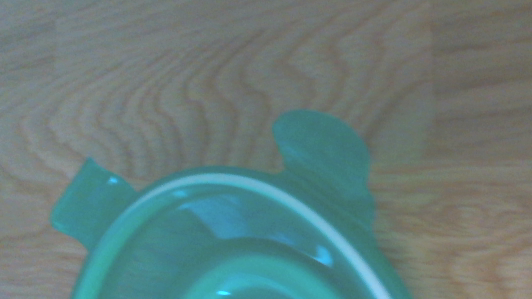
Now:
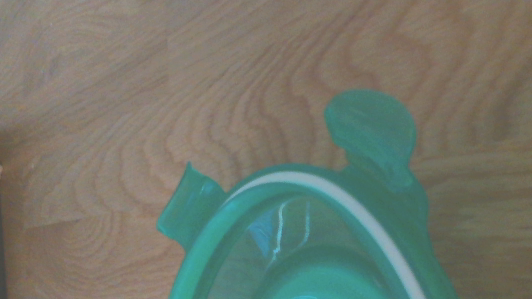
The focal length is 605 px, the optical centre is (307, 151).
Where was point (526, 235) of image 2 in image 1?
[375, 236]
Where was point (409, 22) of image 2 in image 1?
[298, 57]
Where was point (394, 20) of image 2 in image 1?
[285, 52]
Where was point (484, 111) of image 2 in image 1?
[352, 139]
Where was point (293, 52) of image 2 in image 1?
[191, 61]
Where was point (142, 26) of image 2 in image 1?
[26, 3]
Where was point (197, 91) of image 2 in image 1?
[88, 78]
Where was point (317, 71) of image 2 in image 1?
[213, 82]
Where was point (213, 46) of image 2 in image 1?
[108, 39]
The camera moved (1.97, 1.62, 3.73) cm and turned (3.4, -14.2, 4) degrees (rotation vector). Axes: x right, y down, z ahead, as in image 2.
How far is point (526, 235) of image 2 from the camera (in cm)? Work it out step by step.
Match in image 1: (375, 236)
Lens distortion: small
With the camera's turn undone = (375, 236) rotated by (-3.4, 14.2, -4) degrees = (544, 269)
Parallax in y = 269 - 235 = 34 px
Pixels from centre = 269 - 151 = 118 px
Depth = (focal length * move down - pixels from centre * move ahead) / parallax = (605 * 1.62 - 118 * 3.73) / 34 = (980.1 - 440.14) / 34 = 539.96 / 34 = 15.9 cm
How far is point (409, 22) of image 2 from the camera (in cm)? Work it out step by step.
Match in image 1: (298, 57)
Lens distortion: small
With the camera's turn undone = (298, 57) rotated by (-3.4, 14.2, -4) degrees = (444, 87)
Parallax in y = 87 - 22 = 65 px
Pixels from centre = 87 - 151 = -64 px
Depth = (focal length * move down - pixels from centre * move ahead) / parallax = (605 * 1.62 - (-64) * 3.73) / 65 = (980.1 - (-238.72)) / 65 = 1218.82 / 65 = 18.8 cm
